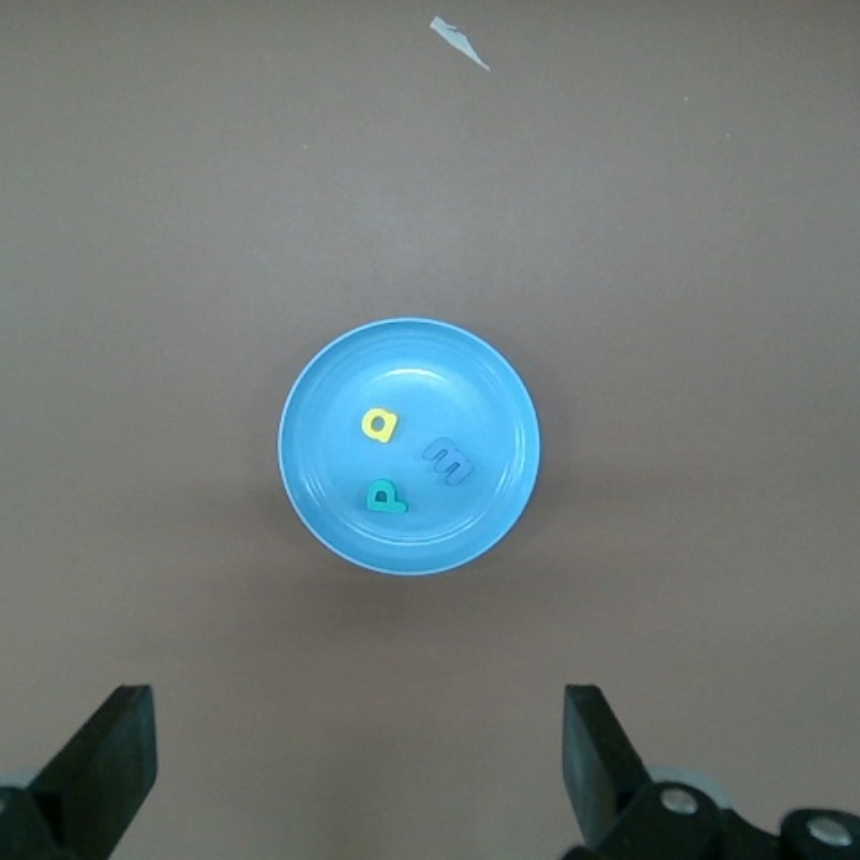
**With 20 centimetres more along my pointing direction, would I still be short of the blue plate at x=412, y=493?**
yes

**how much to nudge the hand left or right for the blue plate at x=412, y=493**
It's 1.6 centimetres to the right.

